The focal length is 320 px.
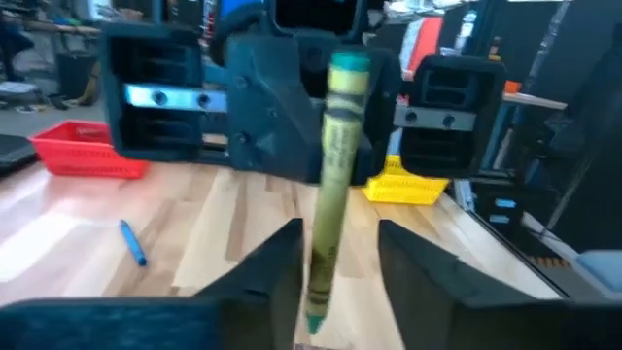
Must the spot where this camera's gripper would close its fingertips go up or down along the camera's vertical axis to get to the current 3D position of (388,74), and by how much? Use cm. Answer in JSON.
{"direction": "up", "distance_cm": 6.3}

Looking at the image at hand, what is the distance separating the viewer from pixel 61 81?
336.4cm

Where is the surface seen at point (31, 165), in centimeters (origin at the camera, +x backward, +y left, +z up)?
(-47.4, 43.0, 1.9)

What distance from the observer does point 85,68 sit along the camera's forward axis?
3461mm

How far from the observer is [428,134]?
0.564 ft

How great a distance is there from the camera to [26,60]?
3.607 meters

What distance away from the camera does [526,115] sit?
2329mm

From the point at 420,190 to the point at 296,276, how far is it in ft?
1.648

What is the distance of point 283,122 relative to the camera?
0.332ft

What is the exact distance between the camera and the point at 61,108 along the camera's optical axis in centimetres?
330.9

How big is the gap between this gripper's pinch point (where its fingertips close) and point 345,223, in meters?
0.366

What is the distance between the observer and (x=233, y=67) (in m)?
0.127

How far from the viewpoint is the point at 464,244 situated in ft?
1.514

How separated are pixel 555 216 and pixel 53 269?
2.920m

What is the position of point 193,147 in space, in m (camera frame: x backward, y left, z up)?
(-0.161, 0.061, 0.016)

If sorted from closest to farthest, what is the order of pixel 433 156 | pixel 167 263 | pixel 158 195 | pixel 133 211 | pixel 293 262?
pixel 293 262, pixel 433 156, pixel 167 263, pixel 133 211, pixel 158 195

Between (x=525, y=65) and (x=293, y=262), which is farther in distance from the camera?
(x=525, y=65)

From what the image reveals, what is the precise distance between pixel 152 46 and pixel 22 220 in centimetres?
35.7

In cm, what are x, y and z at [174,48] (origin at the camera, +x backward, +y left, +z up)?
(-14.2, 6.3, 5.9)

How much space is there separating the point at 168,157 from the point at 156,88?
0.033 metres

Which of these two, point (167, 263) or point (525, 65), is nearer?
point (167, 263)

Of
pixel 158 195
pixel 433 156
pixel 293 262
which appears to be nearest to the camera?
pixel 293 262

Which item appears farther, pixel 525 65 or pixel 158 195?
pixel 525 65

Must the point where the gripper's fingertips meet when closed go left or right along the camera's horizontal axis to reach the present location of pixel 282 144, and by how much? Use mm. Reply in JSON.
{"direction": "left", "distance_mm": 20}

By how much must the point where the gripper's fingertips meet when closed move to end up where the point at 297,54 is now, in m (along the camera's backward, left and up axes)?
(-0.017, 0.016, 0.068)

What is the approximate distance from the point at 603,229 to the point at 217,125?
274.1 cm

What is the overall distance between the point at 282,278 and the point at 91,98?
4411mm
